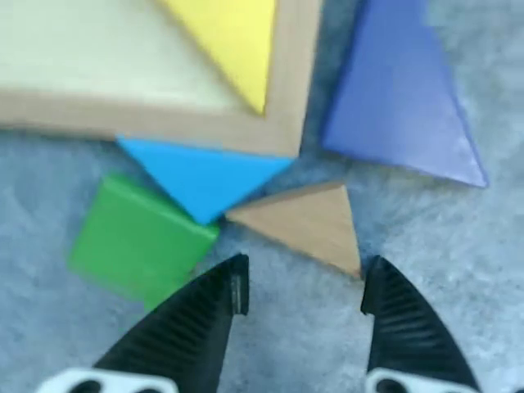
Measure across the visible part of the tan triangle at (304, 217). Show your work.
Physical size ≈ 2.1 cm
Endpoints: (291, 248), (320, 184)
Size in the image = sqrt((320 - 291)^2 + (248 - 184)^2) = 70 px
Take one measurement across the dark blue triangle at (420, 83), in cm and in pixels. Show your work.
Physical size ≈ 3.4 cm
Endpoints: (401, 165), (433, 31)
Size in the image = sqrt((433 - 401)^2 + (165 - 31)^2) = 138 px
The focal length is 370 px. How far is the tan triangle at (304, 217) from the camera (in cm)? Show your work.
Depth = focal length * physical size / size in the image = 370 * 2.1 / 70 = 11.1 cm
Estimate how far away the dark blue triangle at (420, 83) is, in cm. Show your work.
Depth = focal length * physical size / size in the image = 370 * 3.4 / 138 = 9.1 cm
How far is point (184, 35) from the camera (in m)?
0.092
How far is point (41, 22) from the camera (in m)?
0.090
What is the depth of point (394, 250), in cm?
12.0
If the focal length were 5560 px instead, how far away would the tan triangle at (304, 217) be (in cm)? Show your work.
Depth = focal length * physical size / size in the image = 5560 * 2.1 / 70 = 166.8 cm
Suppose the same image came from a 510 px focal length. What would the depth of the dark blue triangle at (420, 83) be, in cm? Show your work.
Depth = focal length * physical size / size in the image = 510 * 3.4 / 138 = 12.6 cm
